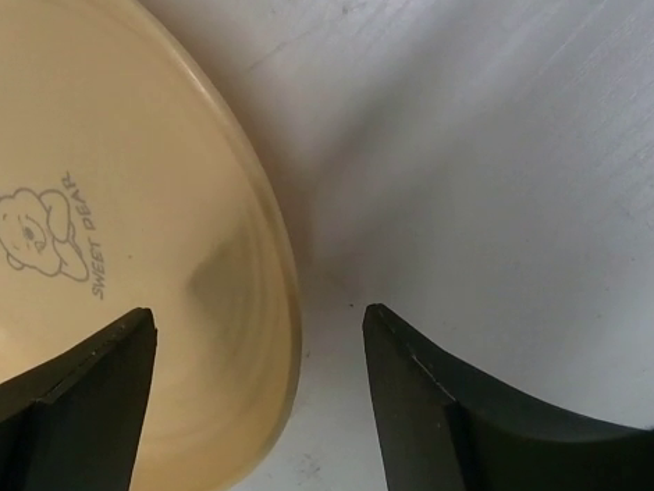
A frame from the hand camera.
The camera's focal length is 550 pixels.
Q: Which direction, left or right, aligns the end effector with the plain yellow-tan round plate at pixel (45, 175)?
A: left
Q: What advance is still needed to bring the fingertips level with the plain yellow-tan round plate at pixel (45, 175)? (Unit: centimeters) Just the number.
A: 5
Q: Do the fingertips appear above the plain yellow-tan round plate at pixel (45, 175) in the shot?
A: no
